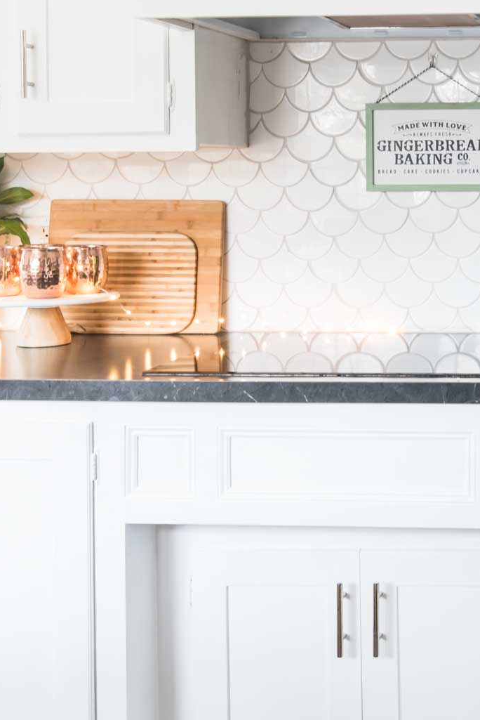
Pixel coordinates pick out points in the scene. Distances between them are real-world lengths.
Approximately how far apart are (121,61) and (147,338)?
675 millimetres

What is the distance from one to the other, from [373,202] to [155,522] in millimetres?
1043

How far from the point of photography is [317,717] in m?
2.49

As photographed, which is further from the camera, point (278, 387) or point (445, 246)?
point (445, 246)

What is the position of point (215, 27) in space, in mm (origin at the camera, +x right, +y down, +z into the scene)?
(-52, -710, 2733)

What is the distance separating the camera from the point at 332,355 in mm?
2781

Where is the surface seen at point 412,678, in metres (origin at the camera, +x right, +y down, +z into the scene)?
(0.34, 0.62, 2.46)

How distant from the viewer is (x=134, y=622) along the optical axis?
8.12 feet

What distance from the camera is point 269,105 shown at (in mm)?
3077

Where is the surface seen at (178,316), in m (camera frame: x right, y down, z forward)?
(-0.15, -0.11, 3.10)

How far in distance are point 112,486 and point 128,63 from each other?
0.92 m

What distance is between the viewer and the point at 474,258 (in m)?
3.03

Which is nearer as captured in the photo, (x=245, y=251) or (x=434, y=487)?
(x=434, y=487)

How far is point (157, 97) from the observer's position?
2725mm

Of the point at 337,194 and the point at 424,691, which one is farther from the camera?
the point at 337,194

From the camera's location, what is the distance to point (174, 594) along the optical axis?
2.54 metres

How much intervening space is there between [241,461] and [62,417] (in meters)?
0.35

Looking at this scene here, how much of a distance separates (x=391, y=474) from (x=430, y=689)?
1.46 feet

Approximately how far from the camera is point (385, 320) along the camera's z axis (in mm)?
3078

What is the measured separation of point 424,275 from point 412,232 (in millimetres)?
107

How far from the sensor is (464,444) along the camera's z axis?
2.34 meters
